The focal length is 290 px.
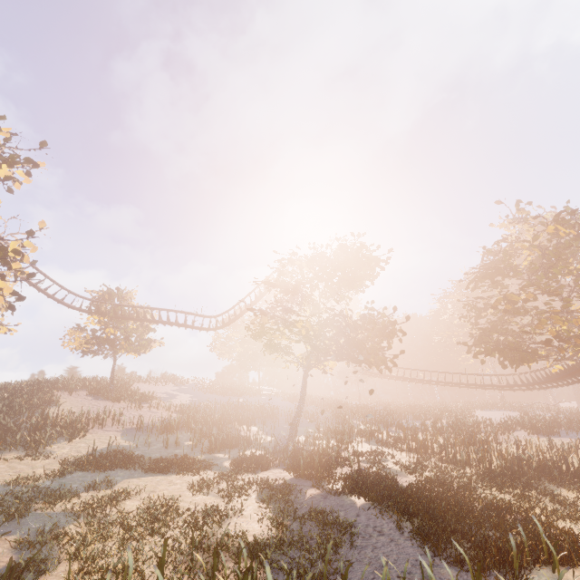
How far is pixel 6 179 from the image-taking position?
1883 cm

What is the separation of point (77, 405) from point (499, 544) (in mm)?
32064

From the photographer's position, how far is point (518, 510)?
1162cm

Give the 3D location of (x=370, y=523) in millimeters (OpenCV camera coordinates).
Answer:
(2811, 8179, 10164)

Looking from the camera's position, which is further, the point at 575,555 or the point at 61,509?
the point at 61,509

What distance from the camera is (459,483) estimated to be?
587 inches

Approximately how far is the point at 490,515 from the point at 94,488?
51.6ft

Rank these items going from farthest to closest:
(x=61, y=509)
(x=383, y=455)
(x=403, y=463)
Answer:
(x=383, y=455) → (x=403, y=463) → (x=61, y=509)

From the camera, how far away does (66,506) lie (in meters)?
10.9

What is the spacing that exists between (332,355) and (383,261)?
31.2 feet

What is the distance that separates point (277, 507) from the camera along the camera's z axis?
10.8 metres

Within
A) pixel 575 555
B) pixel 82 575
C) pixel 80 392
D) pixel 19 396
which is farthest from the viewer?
pixel 80 392

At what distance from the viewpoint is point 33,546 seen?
820 cm

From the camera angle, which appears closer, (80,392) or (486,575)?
(486,575)

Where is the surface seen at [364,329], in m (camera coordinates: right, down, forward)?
(4.48, 2.36, 17.39)

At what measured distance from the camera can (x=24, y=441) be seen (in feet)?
57.1

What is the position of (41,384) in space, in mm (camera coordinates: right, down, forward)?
(-25962, 9884, 30266)

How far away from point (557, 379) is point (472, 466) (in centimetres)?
1916

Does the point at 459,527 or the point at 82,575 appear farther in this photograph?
the point at 459,527

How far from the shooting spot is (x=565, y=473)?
1609 centimetres

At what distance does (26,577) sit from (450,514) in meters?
12.7

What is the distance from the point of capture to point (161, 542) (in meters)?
8.69

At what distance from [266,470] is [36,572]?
9184 millimetres
